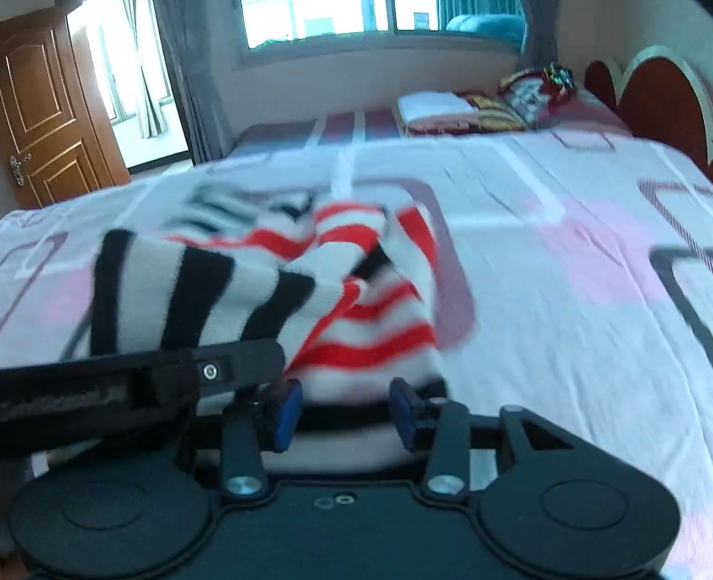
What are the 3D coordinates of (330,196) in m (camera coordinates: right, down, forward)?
(-0.029, -0.105, 0.372)

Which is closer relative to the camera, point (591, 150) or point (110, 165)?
point (591, 150)

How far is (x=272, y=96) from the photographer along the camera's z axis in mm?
1629

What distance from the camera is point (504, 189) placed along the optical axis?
0.35 metres

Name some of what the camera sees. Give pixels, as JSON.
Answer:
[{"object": "wooden door", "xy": [37, 108]}, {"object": "red scalloped headboard", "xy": [653, 90]}, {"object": "window", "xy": [378, 16]}]

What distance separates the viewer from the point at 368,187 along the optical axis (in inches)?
14.80

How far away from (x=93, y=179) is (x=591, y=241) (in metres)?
2.45

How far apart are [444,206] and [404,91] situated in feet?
5.40

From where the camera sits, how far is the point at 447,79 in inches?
61.87

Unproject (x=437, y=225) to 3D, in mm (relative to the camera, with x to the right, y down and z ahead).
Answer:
(75, -59, 306)

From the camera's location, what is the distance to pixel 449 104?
1.21 meters

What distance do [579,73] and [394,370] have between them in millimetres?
2189

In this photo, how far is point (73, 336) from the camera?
0.25 meters

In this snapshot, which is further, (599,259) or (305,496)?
(599,259)

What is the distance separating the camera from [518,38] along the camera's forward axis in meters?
1.43

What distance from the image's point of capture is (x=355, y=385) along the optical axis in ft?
0.57

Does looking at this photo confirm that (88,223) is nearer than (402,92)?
Yes

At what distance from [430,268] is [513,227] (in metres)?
0.12
